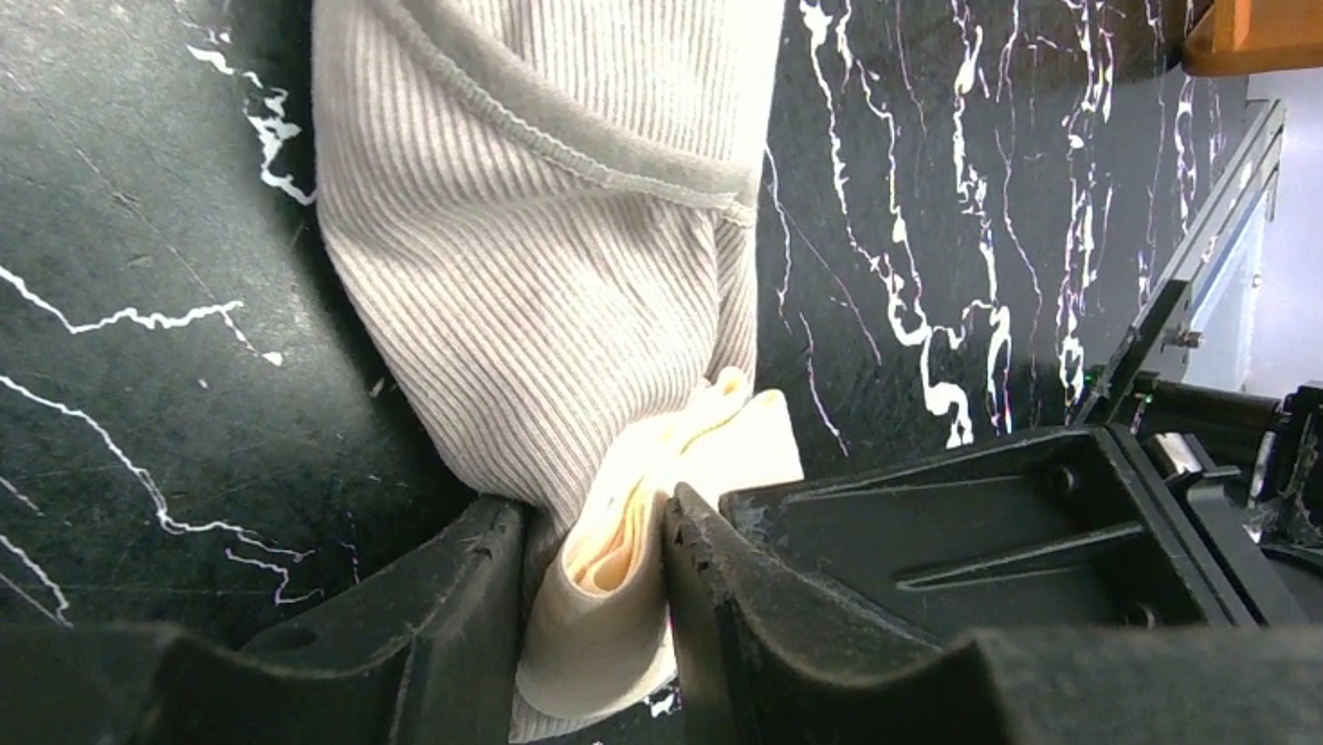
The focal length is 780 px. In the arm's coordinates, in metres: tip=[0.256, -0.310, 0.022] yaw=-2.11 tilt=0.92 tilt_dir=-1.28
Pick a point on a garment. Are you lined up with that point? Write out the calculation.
Garment: at (545, 85)
Going straight down, the gripper lands at: (553, 476)
Offset right in the image ~ -0.017 m
Offset up in the image ~ 0.070 m
Image right, in the arm's axes = (cos(yaw), sin(yaw)) = (cos(-2.11), sin(-2.11)) = (-0.513, -0.858)
Image up, in the arm's axes = (-sin(yaw), cos(yaw)) = (0.858, -0.513)
Move = offset right * image right + offset up * image up = -0.017 * (-0.513, -0.858) + 0.070 * (0.858, -0.513) = (0.069, -0.021) m
Goal = tip + move = (0.256, -0.310) + (0.069, -0.021) = (0.325, -0.331) m
Distance to move = sqrt(0.069**2 + (-0.021)**2) = 0.072 m
Lined up (within 0.02 m)? 0.072 >= 0.02, so no
